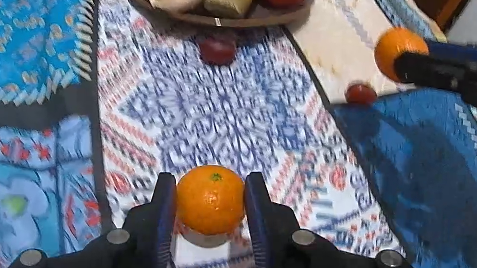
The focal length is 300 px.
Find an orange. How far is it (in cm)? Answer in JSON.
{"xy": [210, 194], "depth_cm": 12.0}
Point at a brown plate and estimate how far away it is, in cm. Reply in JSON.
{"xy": [205, 18], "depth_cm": 22.2}
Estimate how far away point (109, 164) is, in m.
0.17
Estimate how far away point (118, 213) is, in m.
0.15
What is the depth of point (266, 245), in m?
0.08
